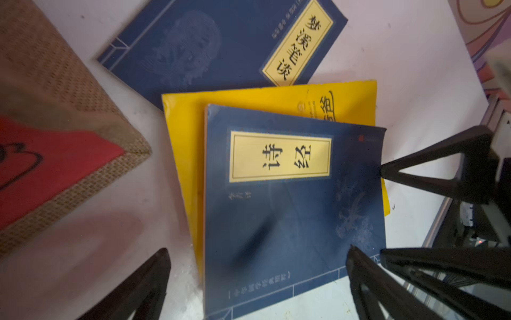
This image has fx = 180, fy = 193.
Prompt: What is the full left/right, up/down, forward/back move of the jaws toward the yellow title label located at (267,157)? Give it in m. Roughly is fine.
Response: right by 0.01; up by 0.03; forward by 0.05

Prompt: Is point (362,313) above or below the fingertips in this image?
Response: Below

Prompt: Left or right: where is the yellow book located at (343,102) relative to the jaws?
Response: right

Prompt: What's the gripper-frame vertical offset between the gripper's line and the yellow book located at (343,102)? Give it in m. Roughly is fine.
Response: up by 0.05

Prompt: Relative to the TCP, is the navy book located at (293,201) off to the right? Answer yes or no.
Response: Yes

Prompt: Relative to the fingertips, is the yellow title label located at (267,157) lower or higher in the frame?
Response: Higher

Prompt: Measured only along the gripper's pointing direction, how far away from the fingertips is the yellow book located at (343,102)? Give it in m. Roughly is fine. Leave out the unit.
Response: 0.11

